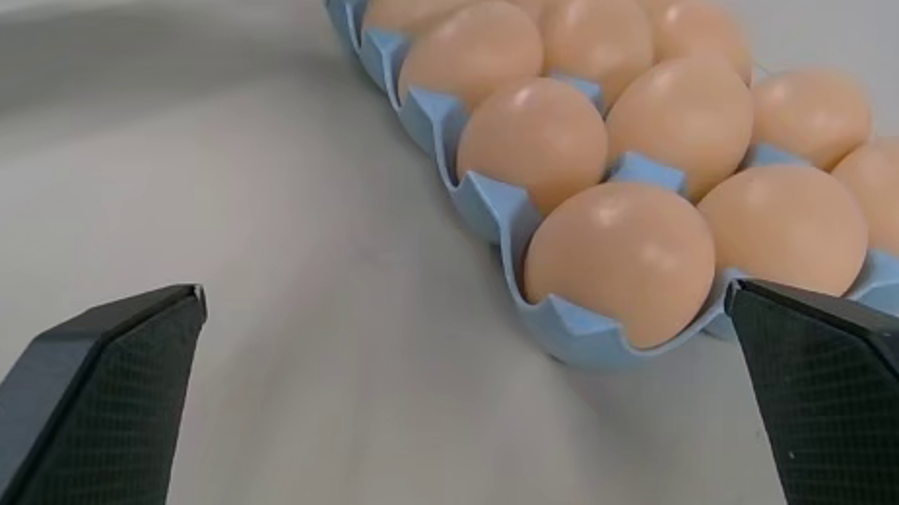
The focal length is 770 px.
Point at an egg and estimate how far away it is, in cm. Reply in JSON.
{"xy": [626, 249], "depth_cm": 16.9}
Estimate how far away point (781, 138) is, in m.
0.235
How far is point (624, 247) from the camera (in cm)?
16.9
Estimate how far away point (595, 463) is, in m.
0.173
